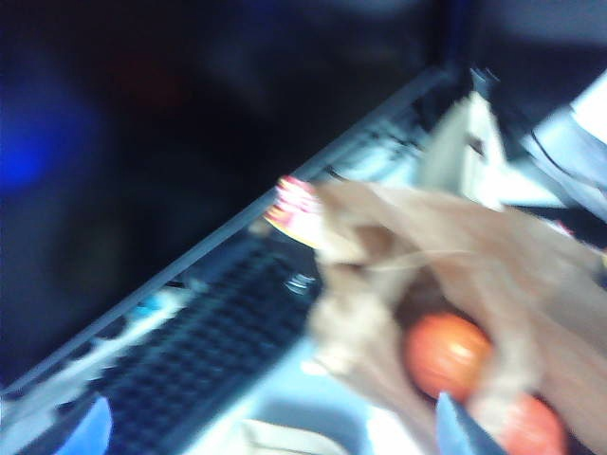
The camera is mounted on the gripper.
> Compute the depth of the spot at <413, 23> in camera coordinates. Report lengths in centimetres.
47.0
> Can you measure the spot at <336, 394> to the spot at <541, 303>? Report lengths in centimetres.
29.7
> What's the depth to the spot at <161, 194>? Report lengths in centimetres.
37.3
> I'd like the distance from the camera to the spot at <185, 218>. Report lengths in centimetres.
41.3
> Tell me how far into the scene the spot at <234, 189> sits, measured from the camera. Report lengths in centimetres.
43.6
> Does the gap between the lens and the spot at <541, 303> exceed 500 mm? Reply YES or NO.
NO.
